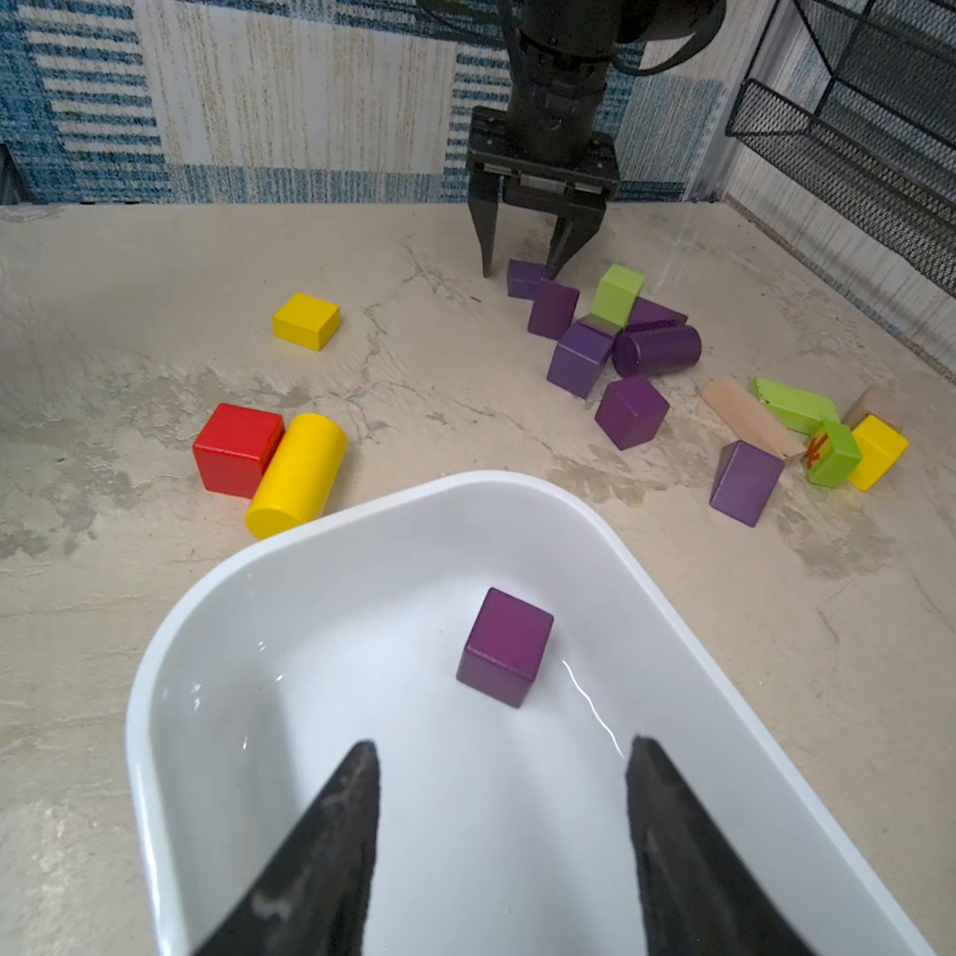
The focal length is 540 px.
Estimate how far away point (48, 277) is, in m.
0.332
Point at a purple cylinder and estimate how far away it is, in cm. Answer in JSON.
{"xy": [660, 350], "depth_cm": 37.3}
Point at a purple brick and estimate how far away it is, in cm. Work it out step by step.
Location: (511, 628)
Edges: (470, 633), (540, 662)
Size in the image = √((540 - 470)² + (662 - 633)²) = 76 px
Actual size ≈ 2.9 cm
Distance = focal length × actual size / size in the image = 540 × 2.9 / 76 = 20.6 cm
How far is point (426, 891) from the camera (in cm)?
18.2
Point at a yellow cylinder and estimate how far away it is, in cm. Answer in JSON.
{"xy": [288, 503], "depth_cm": 23.3}
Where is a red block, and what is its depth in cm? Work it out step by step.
Location: (240, 436)
Edges: (213, 491), (252, 410)
Size in the image = √((252 - 213)² + (491 - 410)²) = 90 px
Actual size ≈ 4.1 cm
Distance = focal length × actual size / size in the image = 540 × 4.1 / 90 = 24.6 cm
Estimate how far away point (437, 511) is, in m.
0.212
